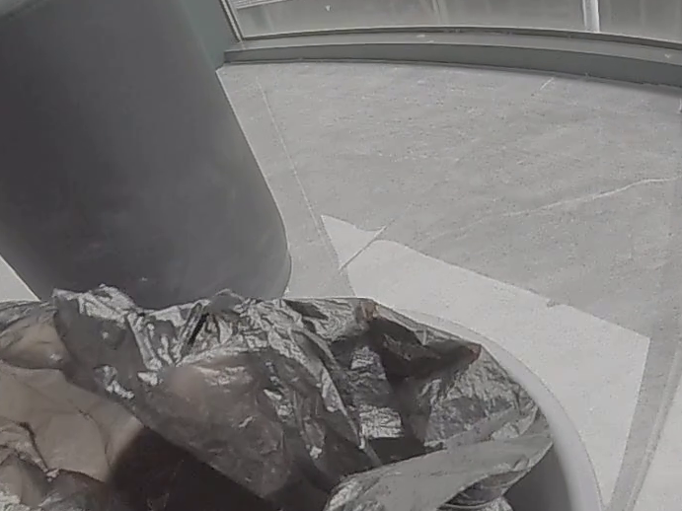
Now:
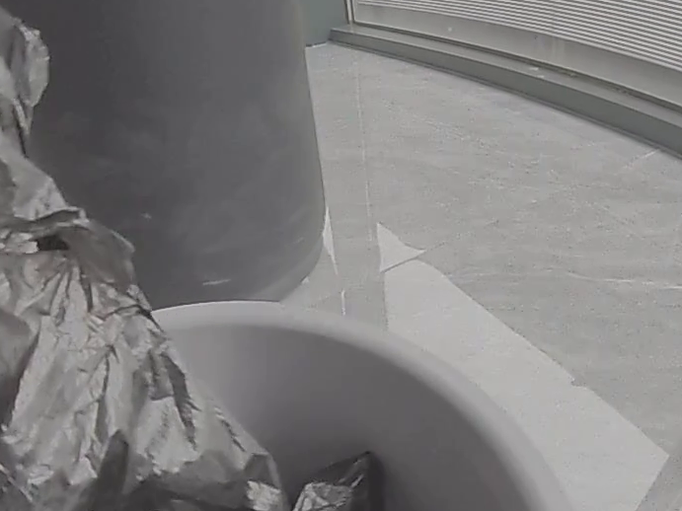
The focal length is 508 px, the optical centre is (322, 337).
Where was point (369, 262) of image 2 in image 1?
[337, 257]
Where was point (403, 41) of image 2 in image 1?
[294, 43]
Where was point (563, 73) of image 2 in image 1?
[448, 31]
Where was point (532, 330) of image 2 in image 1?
[491, 271]
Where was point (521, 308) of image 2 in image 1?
[476, 255]
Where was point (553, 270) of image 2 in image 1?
[493, 215]
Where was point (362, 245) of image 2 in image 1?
[319, 245]
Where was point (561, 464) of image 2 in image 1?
[548, 369]
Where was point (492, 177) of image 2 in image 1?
[415, 148]
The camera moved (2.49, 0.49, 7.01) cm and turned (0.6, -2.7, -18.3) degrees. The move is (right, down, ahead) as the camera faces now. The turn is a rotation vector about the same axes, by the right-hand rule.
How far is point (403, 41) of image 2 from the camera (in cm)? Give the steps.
Same point in image 1: (294, 43)
Lens distortion: too large to triangulate
Depth ≈ 115.6 cm
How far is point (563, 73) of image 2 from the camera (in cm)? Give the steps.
Same point in image 1: (448, 31)
Lens distortion: too large to triangulate
Depth ≈ 85.9 cm
